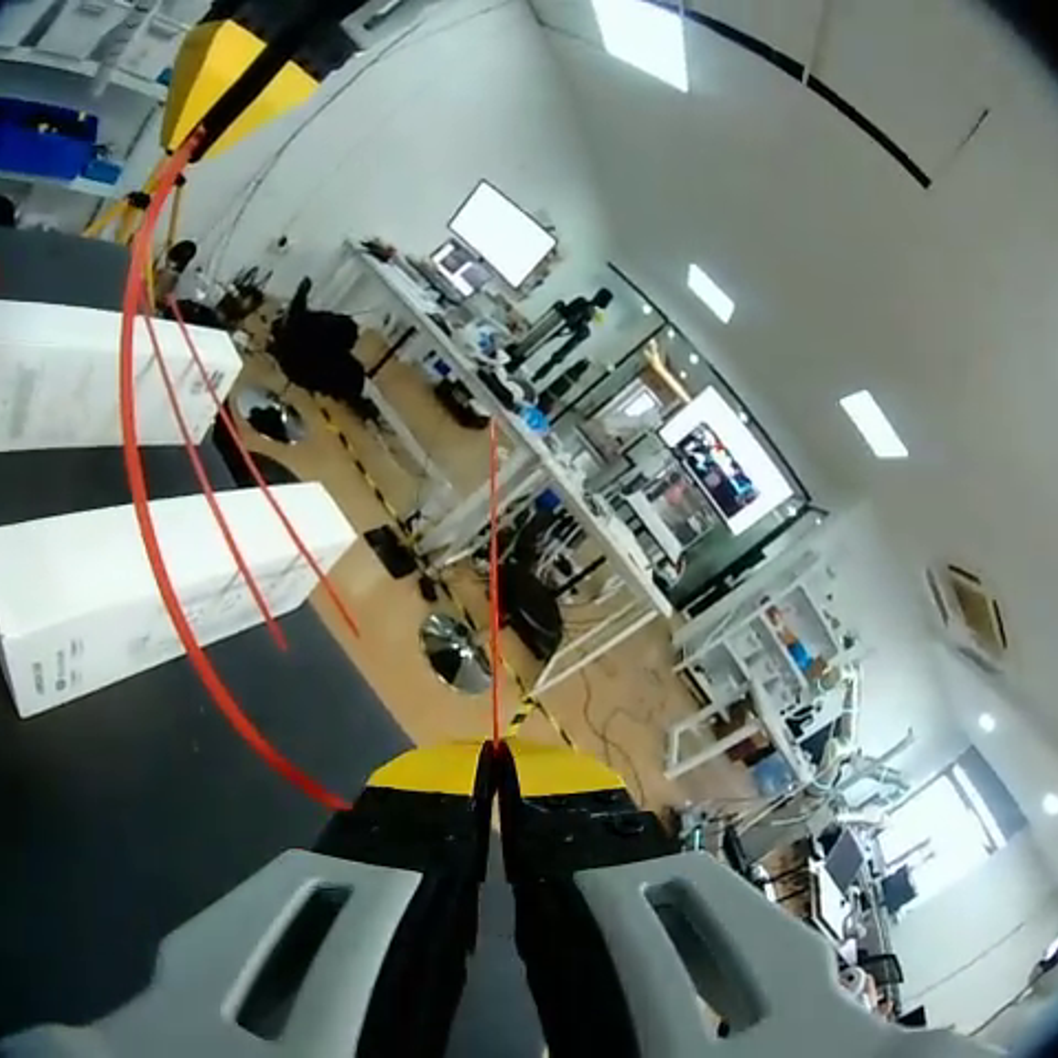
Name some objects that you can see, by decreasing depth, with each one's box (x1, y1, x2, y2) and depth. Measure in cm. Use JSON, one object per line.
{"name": "blue storage bin", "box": [749, 752, 796, 798], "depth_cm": 381.1}
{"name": "wall-mounted display screen", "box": [447, 181, 555, 289], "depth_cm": 205.8}
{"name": "wall-mounted display screen", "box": [659, 388, 794, 536], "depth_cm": 188.9}
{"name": "white workbench", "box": [322, 242, 674, 692], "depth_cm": 188.7}
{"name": "round metal stool base", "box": [236, 386, 306, 445], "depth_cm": 184.7}
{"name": "round metal stool base", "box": [419, 613, 492, 694], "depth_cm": 182.7}
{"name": "black office chair", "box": [240, 278, 379, 443], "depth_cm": 163.2}

